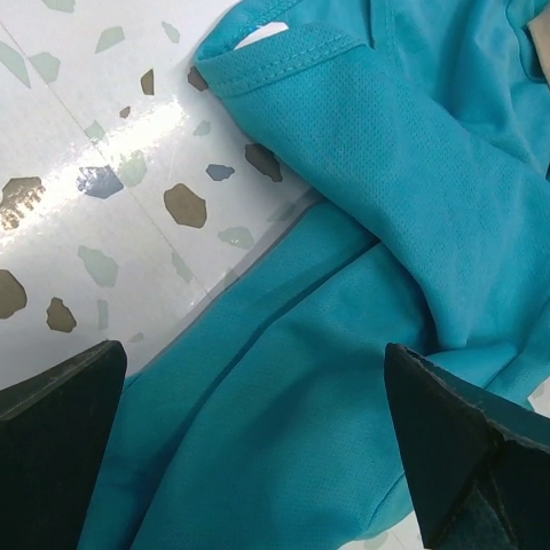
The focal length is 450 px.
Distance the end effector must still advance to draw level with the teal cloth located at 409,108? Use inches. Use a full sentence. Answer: The fingertips would draw level with the teal cloth located at 409,108 after a forward move of 2.9 inches.
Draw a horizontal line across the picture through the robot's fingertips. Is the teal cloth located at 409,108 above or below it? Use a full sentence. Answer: The teal cloth located at 409,108 appears above the robot's fingertips in the picture.
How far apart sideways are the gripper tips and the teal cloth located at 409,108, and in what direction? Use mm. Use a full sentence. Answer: To be in line with the teal cloth located at 409,108, the fingertips should slide 57 millimeters right.
